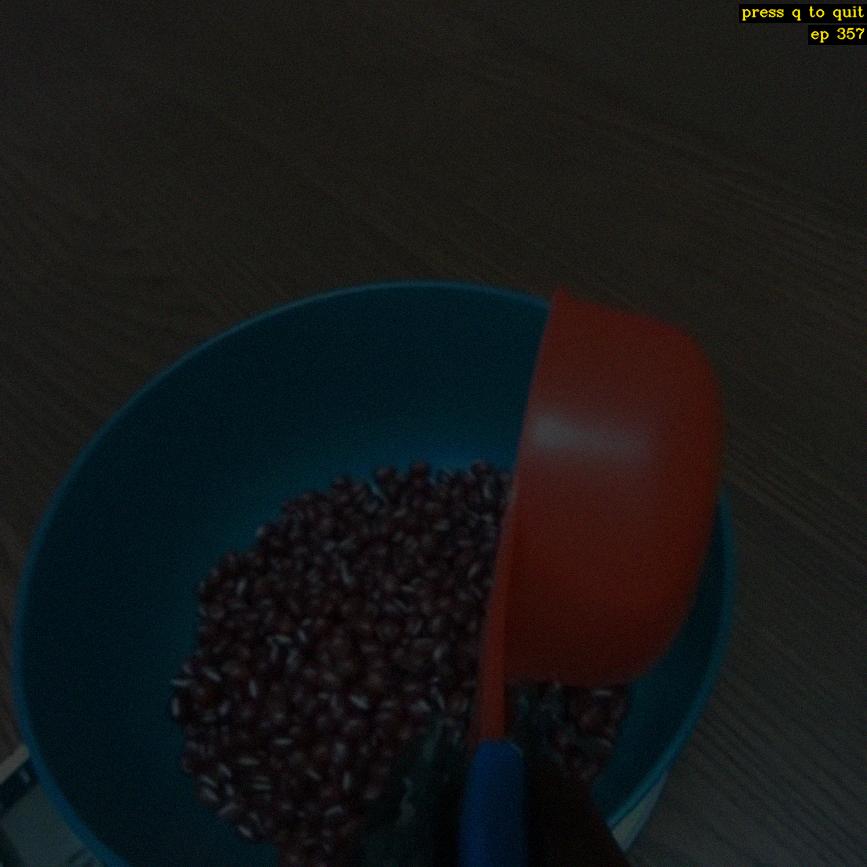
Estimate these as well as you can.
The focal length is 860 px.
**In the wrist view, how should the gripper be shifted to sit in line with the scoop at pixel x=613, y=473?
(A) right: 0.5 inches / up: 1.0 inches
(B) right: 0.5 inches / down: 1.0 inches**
(A) right: 0.5 inches / up: 1.0 inches

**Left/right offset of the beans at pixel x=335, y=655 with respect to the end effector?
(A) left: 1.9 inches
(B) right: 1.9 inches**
(A) left: 1.9 inches

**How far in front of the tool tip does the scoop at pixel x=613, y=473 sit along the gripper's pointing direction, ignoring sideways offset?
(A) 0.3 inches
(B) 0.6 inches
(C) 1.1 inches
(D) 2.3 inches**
(C) 1.1 inches

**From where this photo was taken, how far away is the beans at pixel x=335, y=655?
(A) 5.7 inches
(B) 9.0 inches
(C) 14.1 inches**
(B) 9.0 inches

